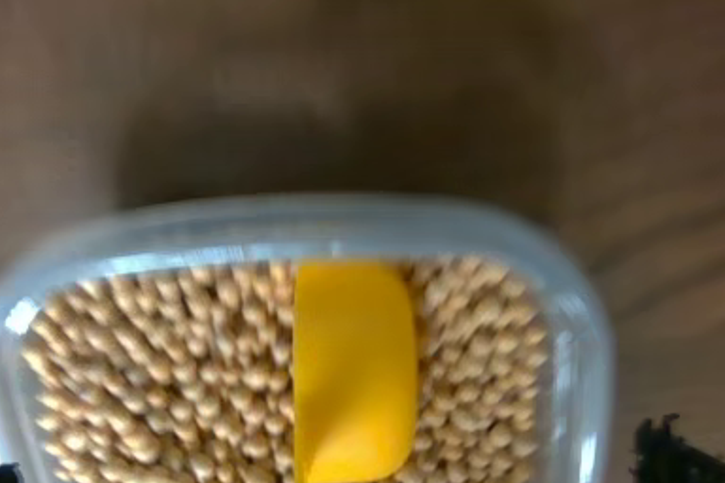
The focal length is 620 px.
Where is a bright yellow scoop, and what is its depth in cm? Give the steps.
Position in the image: (355, 374)
Edge pixels: (293, 444), (410, 444)
Size in pixels = 410 − 293 = 117 px
Real size ≈ 3.0 cm
Depth = focal length × real size ÷ size in pixels = 620 × 3.0 ÷ 117 = 15.9 cm
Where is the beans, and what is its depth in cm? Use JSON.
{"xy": [148, 402], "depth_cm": 16.8}
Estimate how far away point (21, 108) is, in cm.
20.0
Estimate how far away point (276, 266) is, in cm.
15.8
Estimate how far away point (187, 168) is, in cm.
20.6
